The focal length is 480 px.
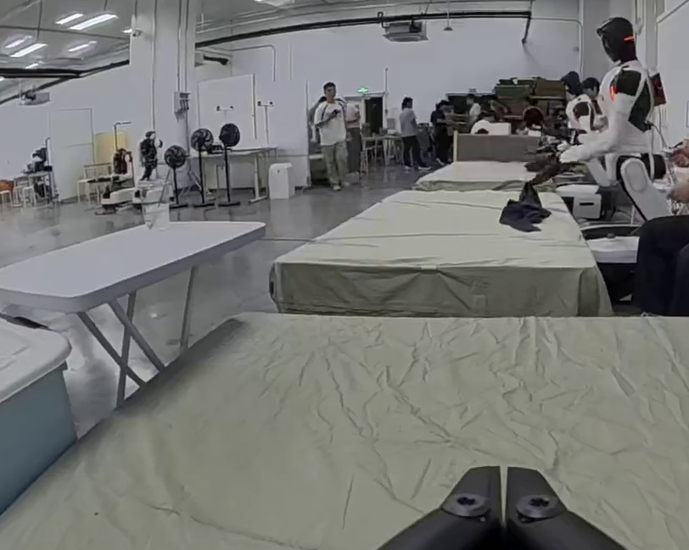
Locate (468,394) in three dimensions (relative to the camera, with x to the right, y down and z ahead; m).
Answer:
(0.203, 0.205, 0.783)

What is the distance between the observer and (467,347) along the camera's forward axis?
3.118ft

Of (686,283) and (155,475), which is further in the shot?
(686,283)

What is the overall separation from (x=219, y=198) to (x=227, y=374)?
641.2cm

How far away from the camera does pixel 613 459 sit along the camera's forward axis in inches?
21.95

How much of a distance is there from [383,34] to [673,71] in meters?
4.620

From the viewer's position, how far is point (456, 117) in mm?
6836

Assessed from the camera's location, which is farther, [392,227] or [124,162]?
[124,162]

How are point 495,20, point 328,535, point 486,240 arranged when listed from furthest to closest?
point 495,20 > point 486,240 > point 328,535

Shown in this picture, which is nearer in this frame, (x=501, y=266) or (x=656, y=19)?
(x=501, y=266)

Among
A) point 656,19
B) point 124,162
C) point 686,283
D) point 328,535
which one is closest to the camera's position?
point 328,535

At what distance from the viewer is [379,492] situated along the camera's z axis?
0.590m

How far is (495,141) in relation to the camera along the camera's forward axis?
5.358 m

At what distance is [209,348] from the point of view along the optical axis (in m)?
1.056

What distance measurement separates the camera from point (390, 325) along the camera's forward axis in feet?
3.583

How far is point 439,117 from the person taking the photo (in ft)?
22.749

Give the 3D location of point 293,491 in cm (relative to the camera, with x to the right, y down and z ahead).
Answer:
(-8.2, 28.2, 61.2)

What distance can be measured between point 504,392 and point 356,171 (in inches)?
273.56

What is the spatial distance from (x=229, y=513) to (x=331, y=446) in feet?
0.613

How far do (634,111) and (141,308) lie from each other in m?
3.114

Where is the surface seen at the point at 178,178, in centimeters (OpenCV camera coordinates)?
(-260.8, -141.4, 723.9)

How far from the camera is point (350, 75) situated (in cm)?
740.0

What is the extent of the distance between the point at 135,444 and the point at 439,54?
7.407 meters
